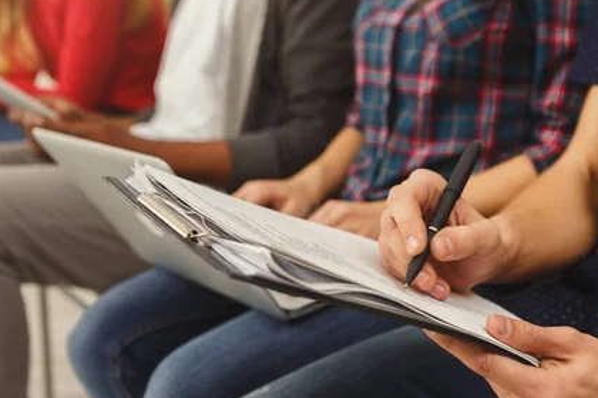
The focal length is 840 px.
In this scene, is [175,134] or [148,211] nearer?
[148,211]

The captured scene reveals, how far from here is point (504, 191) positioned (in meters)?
0.86

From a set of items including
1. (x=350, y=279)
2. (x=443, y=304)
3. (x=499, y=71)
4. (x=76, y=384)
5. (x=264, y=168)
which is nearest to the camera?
(x=350, y=279)

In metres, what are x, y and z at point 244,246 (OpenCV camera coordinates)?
(-0.03, 0.02, 0.42)

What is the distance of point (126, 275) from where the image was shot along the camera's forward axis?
112cm

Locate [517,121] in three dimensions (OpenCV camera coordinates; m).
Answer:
(0.24, -0.08, 0.92)

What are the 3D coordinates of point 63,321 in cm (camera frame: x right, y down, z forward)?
(-61, 32, 218)

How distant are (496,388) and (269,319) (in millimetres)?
351

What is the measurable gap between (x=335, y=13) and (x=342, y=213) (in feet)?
1.22

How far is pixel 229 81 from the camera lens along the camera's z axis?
1.20 metres

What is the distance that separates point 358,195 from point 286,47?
0.79 feet

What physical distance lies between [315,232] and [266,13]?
0.64 meters

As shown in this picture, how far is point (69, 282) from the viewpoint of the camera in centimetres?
111

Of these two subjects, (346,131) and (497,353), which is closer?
(497,353)

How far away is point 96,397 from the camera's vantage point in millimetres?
970

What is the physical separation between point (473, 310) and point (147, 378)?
50cm

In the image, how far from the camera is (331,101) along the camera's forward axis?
44.2 inches

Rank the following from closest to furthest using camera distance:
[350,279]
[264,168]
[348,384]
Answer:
[350,279] → [348,384] → [264,168]

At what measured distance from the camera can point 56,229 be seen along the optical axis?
1074 millimetres

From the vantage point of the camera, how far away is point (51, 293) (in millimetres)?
2377

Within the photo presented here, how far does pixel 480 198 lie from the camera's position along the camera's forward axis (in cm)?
86

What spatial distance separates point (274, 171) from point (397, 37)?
0.24m
